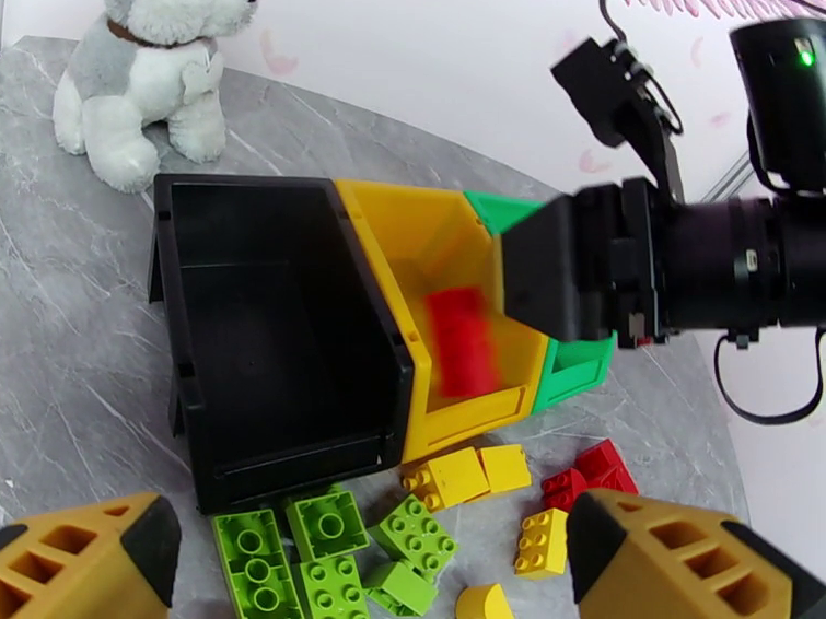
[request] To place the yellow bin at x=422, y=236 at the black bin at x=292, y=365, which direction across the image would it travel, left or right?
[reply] left
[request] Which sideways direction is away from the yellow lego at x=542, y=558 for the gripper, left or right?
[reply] left
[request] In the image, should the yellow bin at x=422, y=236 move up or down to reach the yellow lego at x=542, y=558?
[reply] down
